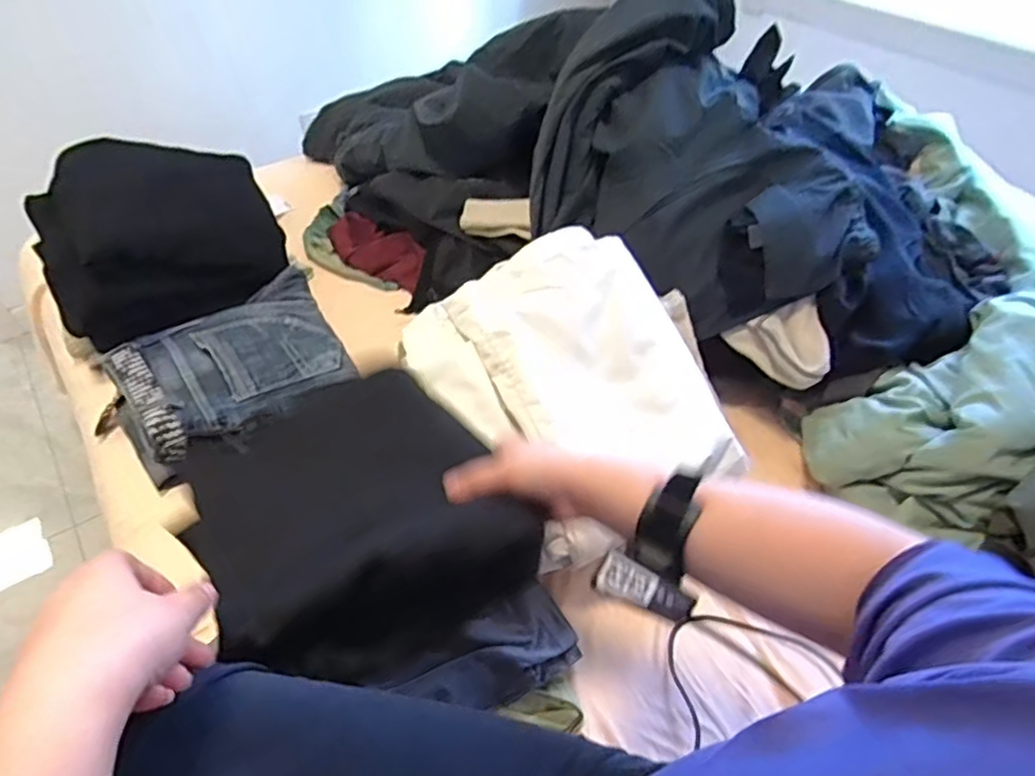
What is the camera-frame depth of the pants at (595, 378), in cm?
70.9
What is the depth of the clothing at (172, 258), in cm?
99.5
